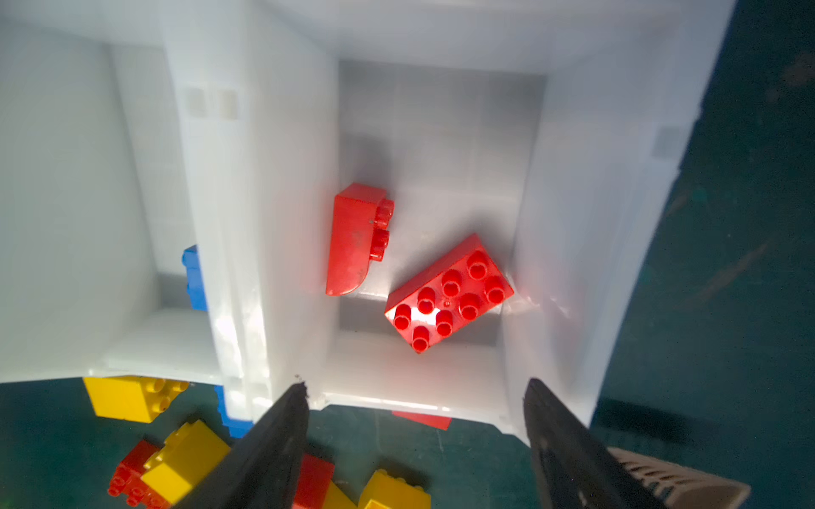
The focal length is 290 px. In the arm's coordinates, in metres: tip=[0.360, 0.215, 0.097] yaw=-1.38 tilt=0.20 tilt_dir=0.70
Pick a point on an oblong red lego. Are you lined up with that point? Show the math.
Oblong red lego: at (450, 293)
Going straight down, the gripper lands at: (416, 303)
Offset right in the image ≈ 0.018 m
Offset up in the image ≈ 0.007 m
Image right, in the arm's axes = (cos(yaw), sin(yaw)) = (cos(-1.38), sin(-1.38)) = (0.190, -0.982)
Image up, in the arm's axes = (-sin(yaw), cos(yaw)) = (0.982, 0.190)
Move = offset right · image right + offset up · image up = 0.018 · (0.190, -0.982) + 0.007 · (0.982, 0.190) = (0.010, -0.016) m
Target = tip + move = (0.360, 0.215) + (0.010, -0.016) = (0.370, 0.199) m
Length of the move = √(0.010² + (-0.016)²) = 0.019 m
Lined up (within 0.02 m)? 0.019 < 0.02, so yes
